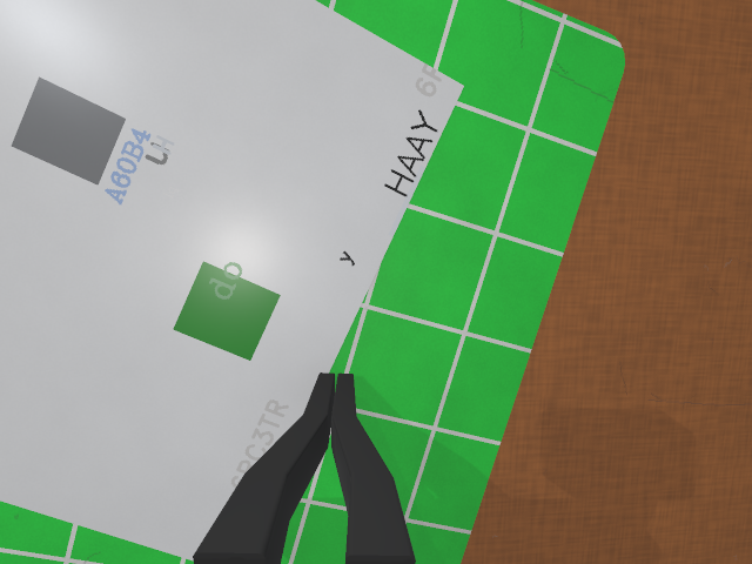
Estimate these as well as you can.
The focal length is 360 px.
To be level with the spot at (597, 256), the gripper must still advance 1in.
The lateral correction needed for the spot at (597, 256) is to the right.
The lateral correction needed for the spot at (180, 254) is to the left.
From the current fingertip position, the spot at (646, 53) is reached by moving 5in to the right, 5in up and 2in forward.
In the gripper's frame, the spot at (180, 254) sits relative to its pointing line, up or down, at 2in up.
